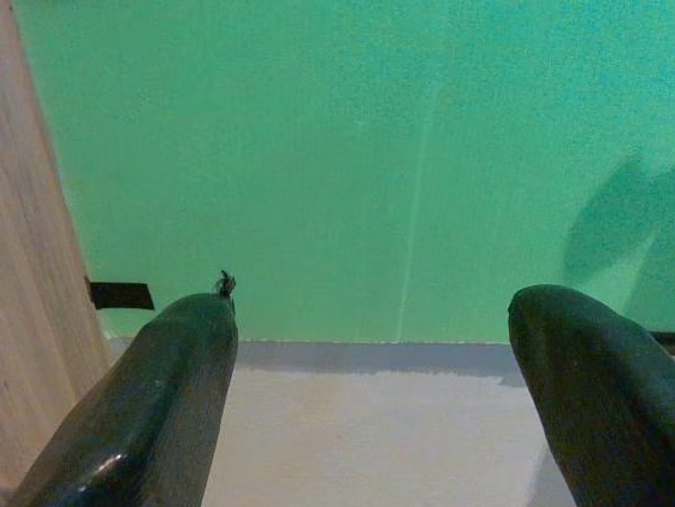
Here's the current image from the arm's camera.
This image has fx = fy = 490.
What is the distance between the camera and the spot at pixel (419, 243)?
Close to 0.231 m.
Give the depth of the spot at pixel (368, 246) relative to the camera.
Approximately 0.232 m.
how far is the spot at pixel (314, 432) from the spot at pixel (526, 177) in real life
Close to 0.202 m.
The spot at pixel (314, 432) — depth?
Its depth is about 0.311 m.
